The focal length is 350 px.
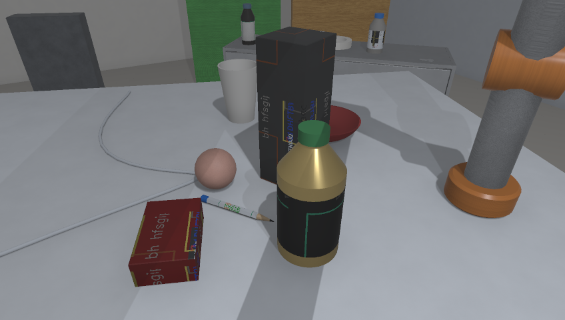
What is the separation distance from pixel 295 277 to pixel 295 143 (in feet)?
0.540

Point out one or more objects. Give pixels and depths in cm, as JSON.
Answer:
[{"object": "box", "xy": [291, 89], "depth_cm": 41.4}, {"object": "pencil", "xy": [234, 208], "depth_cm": 44.6}, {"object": "ball", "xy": [215, 169], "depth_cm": 45.9}]

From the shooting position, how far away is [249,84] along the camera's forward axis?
629mm

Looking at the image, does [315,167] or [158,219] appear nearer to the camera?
[315,167]

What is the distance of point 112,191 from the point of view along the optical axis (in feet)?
1.606

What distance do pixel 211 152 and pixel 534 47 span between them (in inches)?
14.80

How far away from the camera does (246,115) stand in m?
0.663

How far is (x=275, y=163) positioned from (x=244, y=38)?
3.049ft

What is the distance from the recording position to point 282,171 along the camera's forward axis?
0.338 m

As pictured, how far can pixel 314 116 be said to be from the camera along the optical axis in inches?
17.60

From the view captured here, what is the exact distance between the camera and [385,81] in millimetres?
875

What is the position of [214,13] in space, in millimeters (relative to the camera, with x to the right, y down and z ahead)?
(-437, -946, 2280)

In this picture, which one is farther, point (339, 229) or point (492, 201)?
point (492, 201)

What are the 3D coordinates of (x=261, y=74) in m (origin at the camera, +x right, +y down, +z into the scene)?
(-0.026, -0.104, 0.430)

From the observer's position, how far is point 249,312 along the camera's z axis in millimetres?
331

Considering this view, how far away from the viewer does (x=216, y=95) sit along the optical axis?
31.17 inches

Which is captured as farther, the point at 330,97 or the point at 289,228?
the point at 330,97

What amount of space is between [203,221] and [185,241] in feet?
0.249
